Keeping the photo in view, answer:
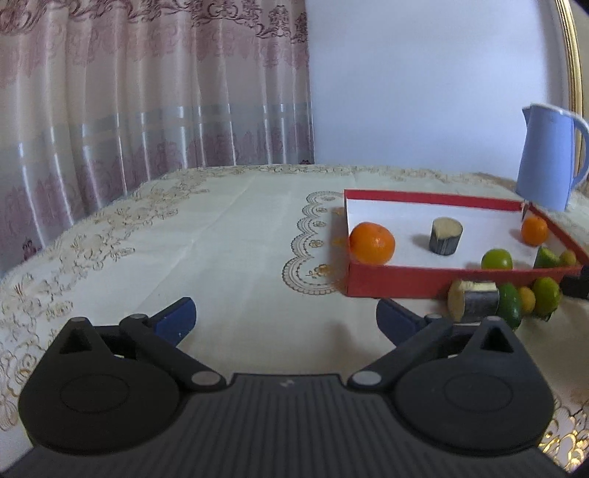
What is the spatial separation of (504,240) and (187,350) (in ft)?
1.282

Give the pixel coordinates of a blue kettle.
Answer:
[549,154]

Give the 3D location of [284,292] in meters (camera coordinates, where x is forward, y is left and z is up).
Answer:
(0.233, 0.003, -0.051)

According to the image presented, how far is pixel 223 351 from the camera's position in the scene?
174 mm

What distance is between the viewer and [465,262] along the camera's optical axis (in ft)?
0.823

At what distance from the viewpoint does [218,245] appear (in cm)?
31.2

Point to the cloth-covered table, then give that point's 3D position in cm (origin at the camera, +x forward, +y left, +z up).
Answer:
[220,249], at (30.3, 7.5, -1.8)

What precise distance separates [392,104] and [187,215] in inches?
41.81

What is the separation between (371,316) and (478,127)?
113.8 centimetres

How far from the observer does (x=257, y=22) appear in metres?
0.926

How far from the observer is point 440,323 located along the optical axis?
85 mm

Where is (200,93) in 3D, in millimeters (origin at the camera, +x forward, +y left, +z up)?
(862, 311, 507)

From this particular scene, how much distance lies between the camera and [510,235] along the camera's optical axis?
0.297 m

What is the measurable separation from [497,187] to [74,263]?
82.6 cm

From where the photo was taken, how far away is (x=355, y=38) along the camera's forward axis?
1.001 metres

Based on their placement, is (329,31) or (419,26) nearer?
(419,26)

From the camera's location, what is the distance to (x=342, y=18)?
979 millimetres

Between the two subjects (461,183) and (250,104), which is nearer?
(461,183)

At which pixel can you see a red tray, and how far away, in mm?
(405, 283), 205 mm

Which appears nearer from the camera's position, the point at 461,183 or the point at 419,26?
the point at 461,183
